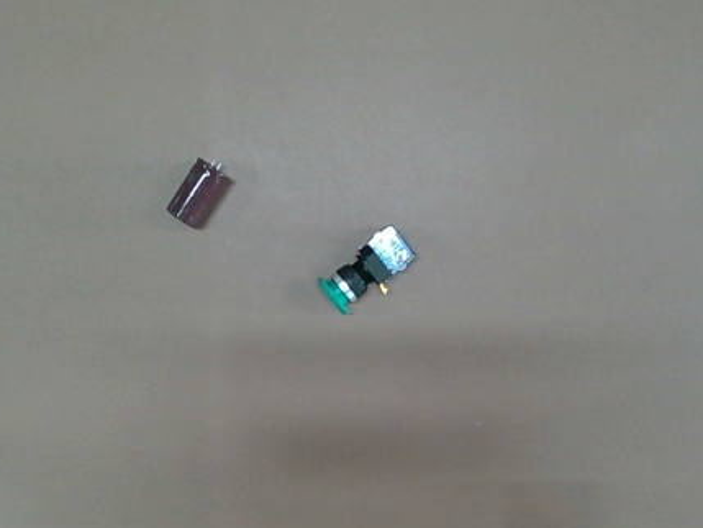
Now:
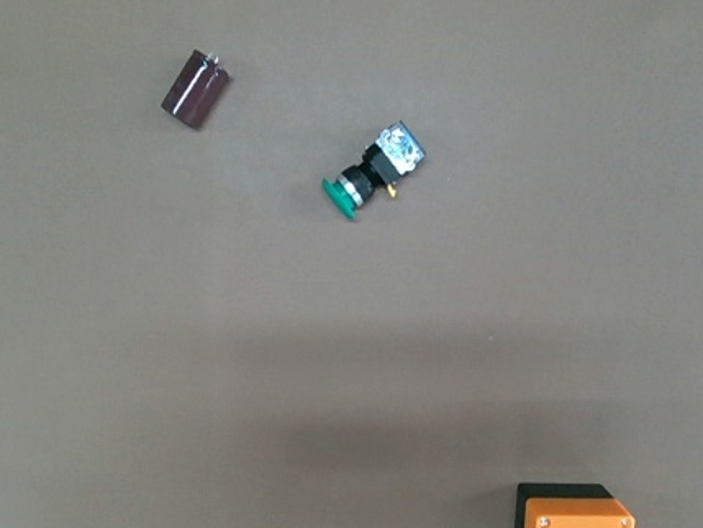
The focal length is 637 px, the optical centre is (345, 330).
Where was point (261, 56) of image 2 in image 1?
[261, 162]
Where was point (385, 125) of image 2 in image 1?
[378, 227]
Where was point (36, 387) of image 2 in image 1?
[43, 469]
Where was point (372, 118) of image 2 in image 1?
[366, 219]
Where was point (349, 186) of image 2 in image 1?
[343, 284]
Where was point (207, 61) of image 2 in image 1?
[209, 168]
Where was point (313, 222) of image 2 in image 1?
[310, 314]
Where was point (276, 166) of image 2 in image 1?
[274, 263]
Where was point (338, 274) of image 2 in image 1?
[333, 364]
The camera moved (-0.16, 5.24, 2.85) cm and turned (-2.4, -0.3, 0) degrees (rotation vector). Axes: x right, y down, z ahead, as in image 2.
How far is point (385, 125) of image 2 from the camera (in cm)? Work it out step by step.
In image 1: (378, 227)
Lens distortion: small
With the camera's turn undone = (378, 227) rotated by (2.4, 0.3, 0) degrees = (382, 199)
Parallax in y = 199 - 125 = 74 px
Pixels from centre = 199 - 330 = -131 px
Depth = (focal length · move down - pixels from centre · move ahead) / parallax = (637 · 5.24 - (-131) · 2.85) / 74 = (3337.88 - (-373.35)) / 74 = 3711.23 / 74 = 50.2 cm
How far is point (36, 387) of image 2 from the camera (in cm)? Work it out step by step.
In image 1: (43, 469)
Lens distortion: small
With the camera's turn undone = (43, 469) rotated by (2.4, 0.3, 0) degrees = (50, 441)
Parallax in y = 441 - 387 = 54 px
Pixels from centre = 441 - 330 = 111 px
Depth = (focal length · move down - pixels from centre · move ahead) / parallax = (637 · 5.24 - 111 · 2.85) / 54 = (3337.88 - 316.35) / 54 = 3021.53 / 54 = 56.0 cm
